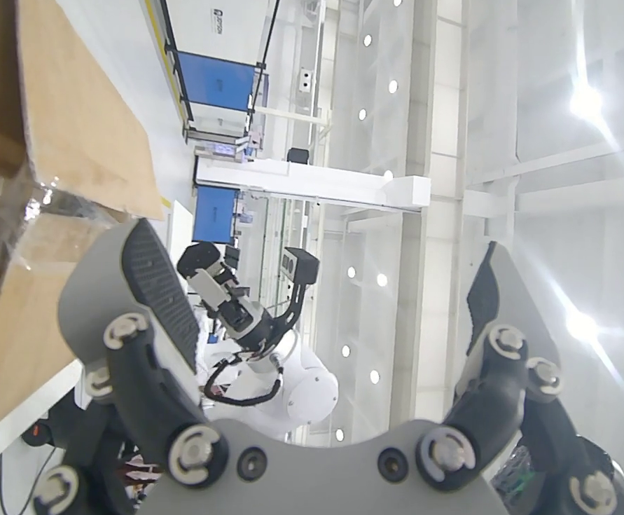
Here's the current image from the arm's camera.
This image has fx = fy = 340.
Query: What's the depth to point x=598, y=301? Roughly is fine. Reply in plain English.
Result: It's 3.3m away.
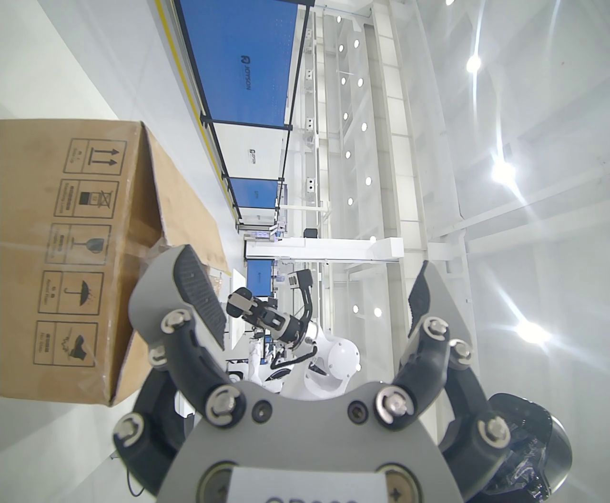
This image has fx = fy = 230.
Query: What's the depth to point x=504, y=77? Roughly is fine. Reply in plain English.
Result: It's 3.2m away.
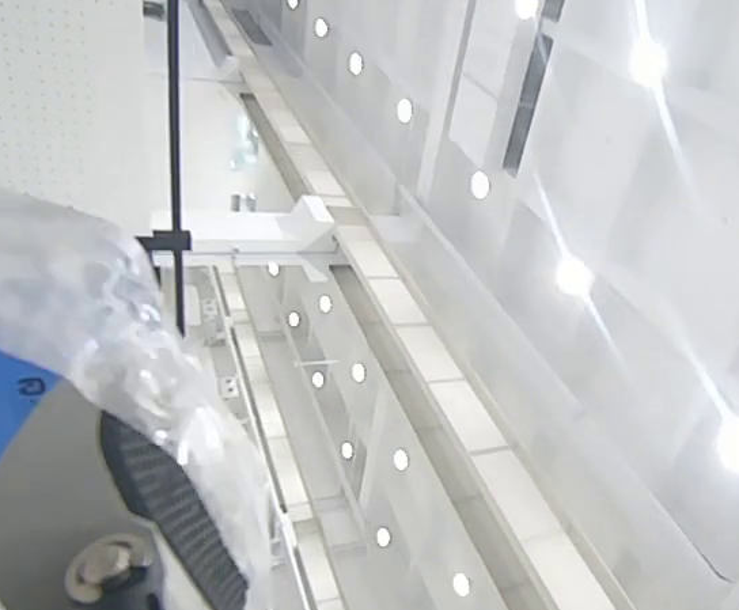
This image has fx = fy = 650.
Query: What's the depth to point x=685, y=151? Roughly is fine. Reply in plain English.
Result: It's 4.6m away.
